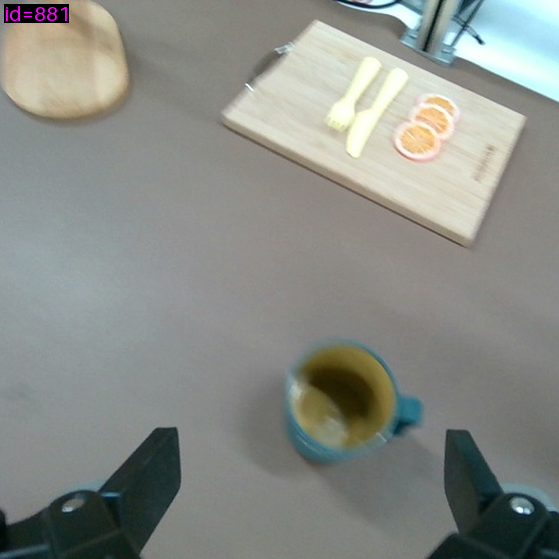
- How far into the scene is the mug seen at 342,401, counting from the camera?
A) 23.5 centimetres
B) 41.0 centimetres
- B
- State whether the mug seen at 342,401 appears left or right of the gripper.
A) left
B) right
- B
